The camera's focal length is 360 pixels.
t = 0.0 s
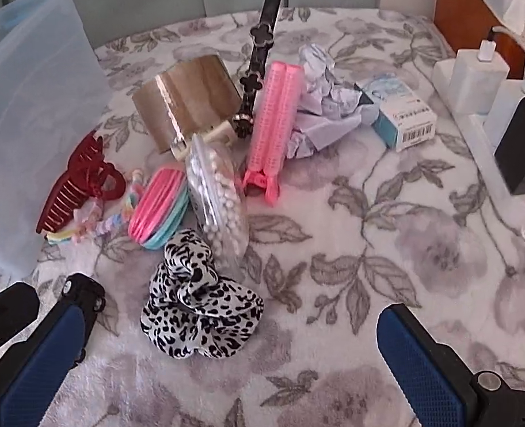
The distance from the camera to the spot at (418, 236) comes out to 9.5 inches.
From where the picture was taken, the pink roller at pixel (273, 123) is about 9.6 inches away.
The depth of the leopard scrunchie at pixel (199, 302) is 7.8 inches.
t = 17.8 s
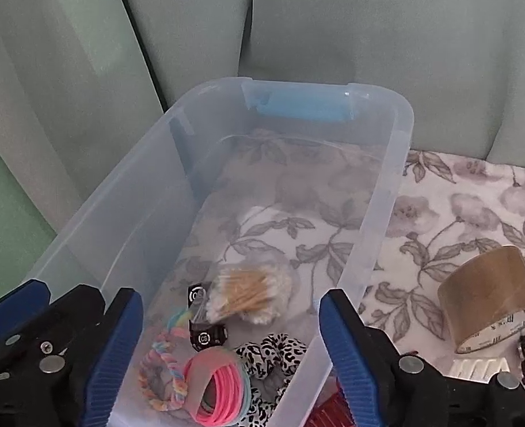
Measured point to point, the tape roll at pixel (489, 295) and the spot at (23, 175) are 14.9 inches apart.
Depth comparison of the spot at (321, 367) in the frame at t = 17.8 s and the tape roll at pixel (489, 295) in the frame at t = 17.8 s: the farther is the tape roll at pixel (489, 295) in the frame at t = 17.8 s.
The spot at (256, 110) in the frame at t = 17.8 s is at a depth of 12.7 inches.
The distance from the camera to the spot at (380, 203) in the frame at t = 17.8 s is 7.4 inches.
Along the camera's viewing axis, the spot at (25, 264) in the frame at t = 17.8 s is 13.6 inches out.
